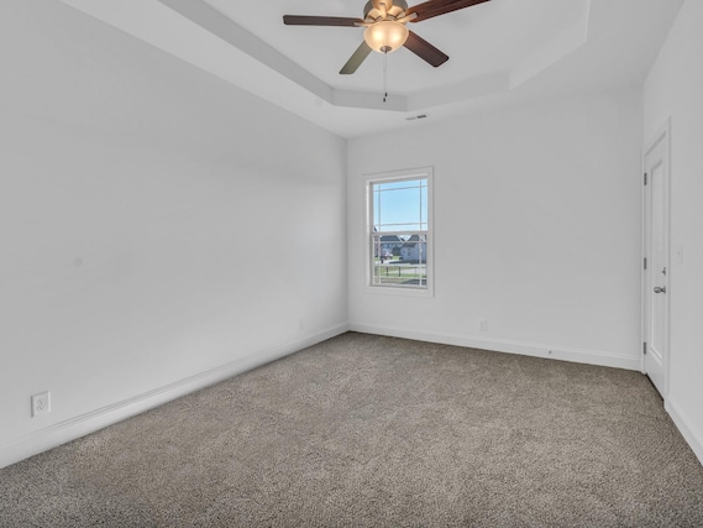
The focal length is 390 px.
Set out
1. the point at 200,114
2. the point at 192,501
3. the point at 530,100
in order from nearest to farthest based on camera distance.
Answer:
1. the point at 192,501
2. the point at 200,114
3. the point at 530,100

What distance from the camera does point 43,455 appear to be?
7.25 ft

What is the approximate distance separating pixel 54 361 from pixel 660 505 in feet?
10.7

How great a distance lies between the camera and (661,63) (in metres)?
2.85

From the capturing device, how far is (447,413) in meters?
2.74

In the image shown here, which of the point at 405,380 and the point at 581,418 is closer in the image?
the point at 581,418

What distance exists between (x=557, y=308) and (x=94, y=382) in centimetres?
406

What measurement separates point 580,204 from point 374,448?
10.1ft

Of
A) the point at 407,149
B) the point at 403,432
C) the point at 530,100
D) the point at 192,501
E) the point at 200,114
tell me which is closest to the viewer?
the point at 192,501

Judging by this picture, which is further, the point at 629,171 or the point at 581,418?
the point at 629,171

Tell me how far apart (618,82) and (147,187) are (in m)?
4.06

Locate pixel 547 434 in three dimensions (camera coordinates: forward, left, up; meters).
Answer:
(2.43, -1.23, -1.07)

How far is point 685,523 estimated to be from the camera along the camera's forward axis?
5.40 ft

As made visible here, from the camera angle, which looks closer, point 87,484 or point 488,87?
point 87,484

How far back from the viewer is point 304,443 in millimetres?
2348

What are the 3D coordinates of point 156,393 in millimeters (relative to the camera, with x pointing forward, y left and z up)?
(2885, 1470, -975)

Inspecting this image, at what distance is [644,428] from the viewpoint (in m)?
2.48

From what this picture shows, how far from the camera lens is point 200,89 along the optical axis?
3.18 meters

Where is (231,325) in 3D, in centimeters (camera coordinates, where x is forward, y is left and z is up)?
(354, 111, -57)

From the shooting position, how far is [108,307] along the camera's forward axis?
258 cm

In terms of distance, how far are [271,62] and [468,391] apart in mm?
3134

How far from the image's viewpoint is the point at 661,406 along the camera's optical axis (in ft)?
9.15

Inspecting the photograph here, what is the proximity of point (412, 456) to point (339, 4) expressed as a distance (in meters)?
2.91
